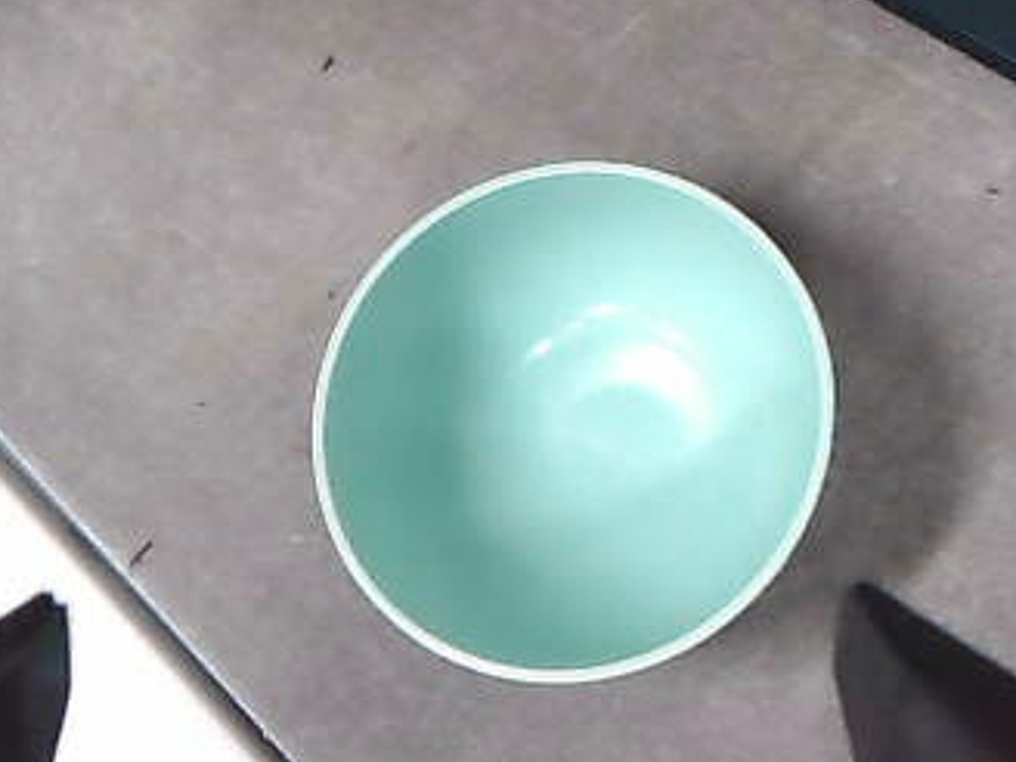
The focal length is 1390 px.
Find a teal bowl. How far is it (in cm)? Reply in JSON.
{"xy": [574, 425], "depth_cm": 36.6}
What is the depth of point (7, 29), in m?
0.489
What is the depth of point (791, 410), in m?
0.322
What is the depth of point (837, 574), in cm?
33.5
